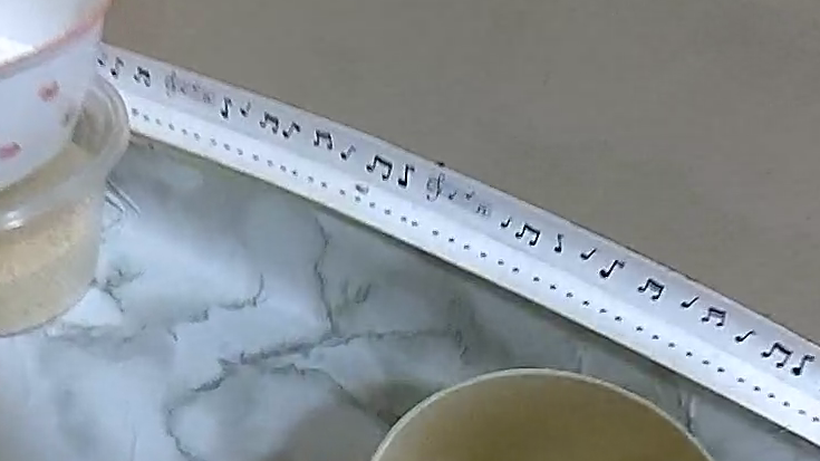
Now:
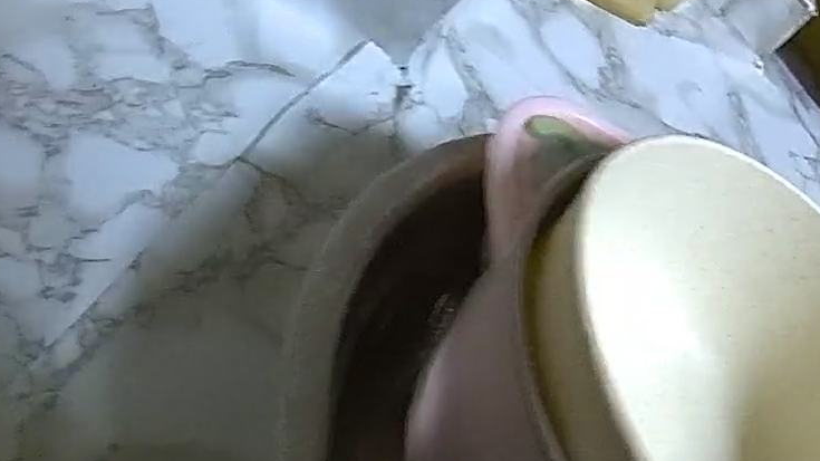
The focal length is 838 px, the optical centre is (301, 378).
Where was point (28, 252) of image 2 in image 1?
out of view
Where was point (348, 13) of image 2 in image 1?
out of view
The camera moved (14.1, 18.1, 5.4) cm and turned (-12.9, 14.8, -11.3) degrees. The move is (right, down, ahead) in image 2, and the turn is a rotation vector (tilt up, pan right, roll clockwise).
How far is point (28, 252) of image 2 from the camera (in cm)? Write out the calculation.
In image 1: out of view, so can't triangulate
Depth by eye: about 19.3 cm
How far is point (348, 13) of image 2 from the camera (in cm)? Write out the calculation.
In image 1: out of view, so can't triangulate
Depth by eye: about 26.2 cm
